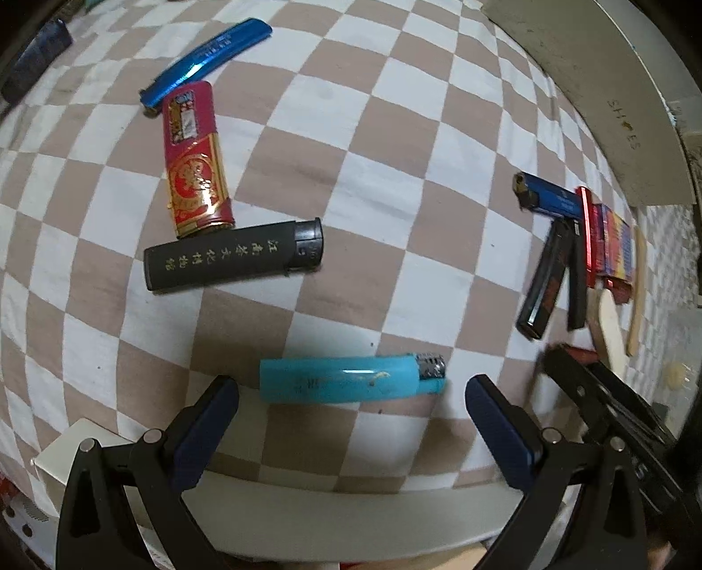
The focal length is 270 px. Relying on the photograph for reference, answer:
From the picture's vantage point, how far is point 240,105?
0.335ft

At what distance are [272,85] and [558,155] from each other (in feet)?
0.666

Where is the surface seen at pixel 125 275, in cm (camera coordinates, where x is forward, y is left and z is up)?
(9.2, 10.1, 0.6)

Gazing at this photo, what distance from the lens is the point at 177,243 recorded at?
0.303 feet

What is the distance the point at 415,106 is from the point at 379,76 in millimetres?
26

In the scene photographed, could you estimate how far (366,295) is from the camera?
117 millimetres

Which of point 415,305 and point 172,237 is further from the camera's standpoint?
point 415,305

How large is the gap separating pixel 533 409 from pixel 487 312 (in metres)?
0.093

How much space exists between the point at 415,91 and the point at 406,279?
10.6 cm

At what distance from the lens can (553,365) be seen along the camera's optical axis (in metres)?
0.127

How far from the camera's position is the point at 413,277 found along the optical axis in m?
0.121

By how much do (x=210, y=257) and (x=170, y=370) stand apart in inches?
2.16

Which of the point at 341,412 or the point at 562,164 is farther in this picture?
the point at 562,164

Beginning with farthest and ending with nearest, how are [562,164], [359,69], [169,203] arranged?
[562,164]
[359,69]
[169,203]

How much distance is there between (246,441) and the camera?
10.4 centimetres

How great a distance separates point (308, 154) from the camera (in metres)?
0.110

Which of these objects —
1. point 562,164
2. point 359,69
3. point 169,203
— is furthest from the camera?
point 562,164

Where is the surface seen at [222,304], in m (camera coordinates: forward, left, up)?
(0.104, 0.053, -0.008)

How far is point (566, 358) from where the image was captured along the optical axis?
0.393ft

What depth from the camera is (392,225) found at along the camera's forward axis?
0.390ft

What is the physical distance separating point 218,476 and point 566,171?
304mm

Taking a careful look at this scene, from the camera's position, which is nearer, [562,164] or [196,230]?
[196,230]

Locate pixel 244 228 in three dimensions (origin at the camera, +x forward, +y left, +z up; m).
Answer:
(0.099, 0.041, 0.022)
